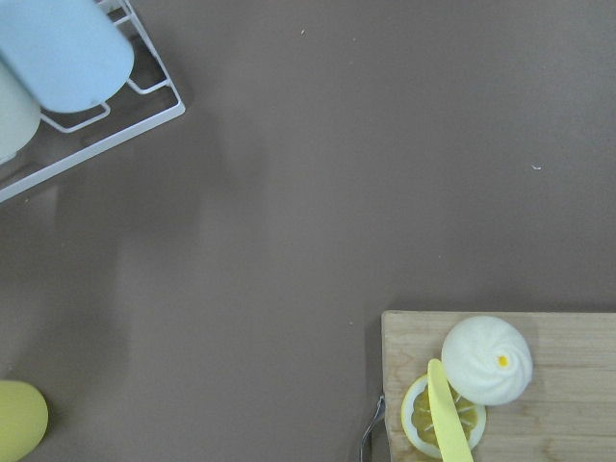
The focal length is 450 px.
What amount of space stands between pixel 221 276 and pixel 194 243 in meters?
0.04

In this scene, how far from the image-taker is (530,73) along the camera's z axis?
0.39 m

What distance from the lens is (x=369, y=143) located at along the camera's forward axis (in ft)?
1.24

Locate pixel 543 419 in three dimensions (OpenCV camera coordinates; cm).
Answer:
(16.5, 13.0, 31.3)

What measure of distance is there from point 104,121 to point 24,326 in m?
0.18

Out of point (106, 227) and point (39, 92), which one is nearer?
point (39, 92)

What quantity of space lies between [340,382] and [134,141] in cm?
26.3

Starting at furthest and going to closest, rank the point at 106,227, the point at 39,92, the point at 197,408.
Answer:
the point at 106,227 > the point at 197,408 > the point at 39,92

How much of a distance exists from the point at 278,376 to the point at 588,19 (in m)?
0.41

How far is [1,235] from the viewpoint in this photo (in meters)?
0.37

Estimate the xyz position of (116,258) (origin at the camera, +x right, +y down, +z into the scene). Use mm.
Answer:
(-155, 20, 363)

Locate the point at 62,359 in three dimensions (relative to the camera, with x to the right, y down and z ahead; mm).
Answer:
(-191, 98, 346)

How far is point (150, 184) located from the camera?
14.79 inches

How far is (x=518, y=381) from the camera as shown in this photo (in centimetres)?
28.6

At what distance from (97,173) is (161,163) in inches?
2.15

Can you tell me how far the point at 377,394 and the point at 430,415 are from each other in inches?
1.64

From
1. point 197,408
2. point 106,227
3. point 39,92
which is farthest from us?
point 106,227

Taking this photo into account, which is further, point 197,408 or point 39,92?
point 197,408

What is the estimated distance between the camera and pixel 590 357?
0.32 meters

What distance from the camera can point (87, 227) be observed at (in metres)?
0.37

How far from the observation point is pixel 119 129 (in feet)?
1.26

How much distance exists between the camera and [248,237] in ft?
1.19

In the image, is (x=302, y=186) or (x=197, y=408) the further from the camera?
(x=302, y=186)
